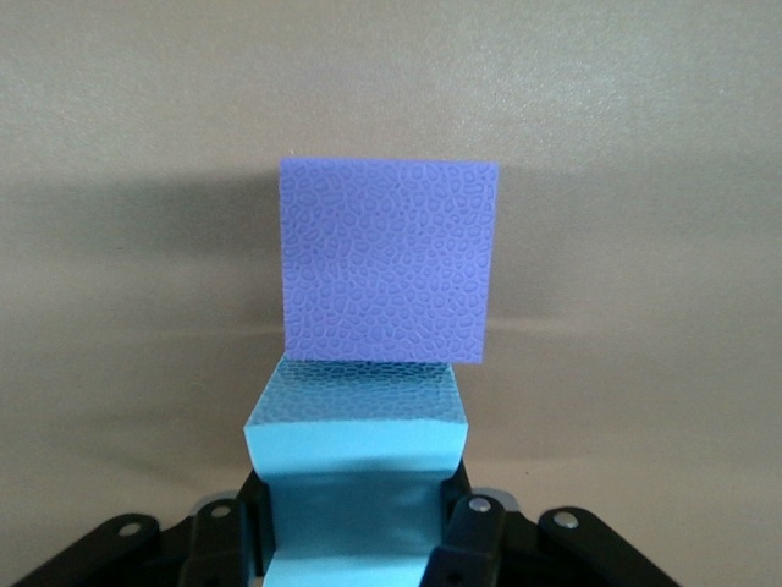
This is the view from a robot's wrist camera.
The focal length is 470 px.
### Width across the purple block seen at column 386, row 239, please. Use a full sentence.
For the purple block seen at column 386, row 239, the width is 5.8 centimeters.

### Give me the range from the camera to the purple block seen at column 386, row 239. Use a full sentence.
From the lens, the purple block seen at column 386, row 239 is about 13.2 centimeters away.

